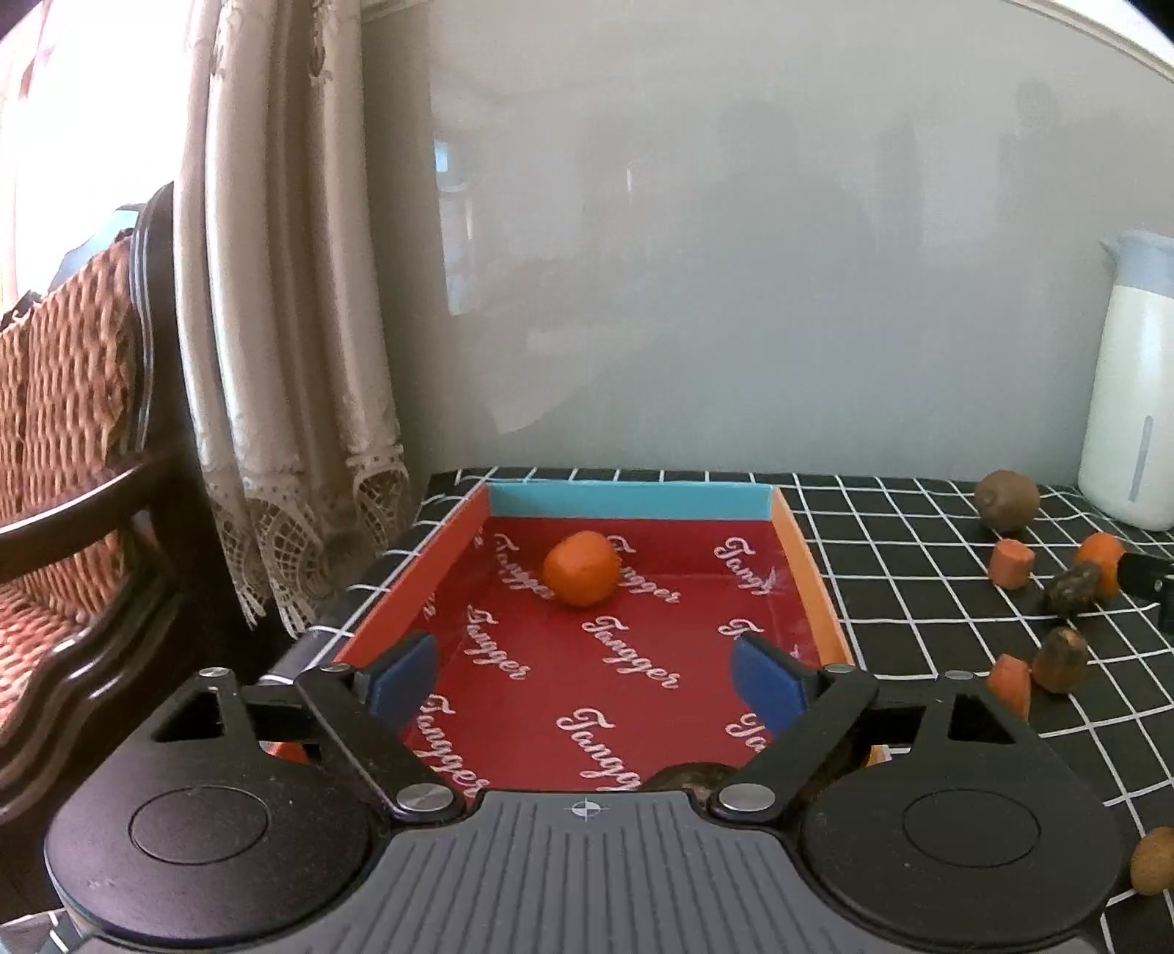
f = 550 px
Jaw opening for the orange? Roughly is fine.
4 cm

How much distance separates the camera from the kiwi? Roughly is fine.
31 cm

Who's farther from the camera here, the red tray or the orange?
The orange

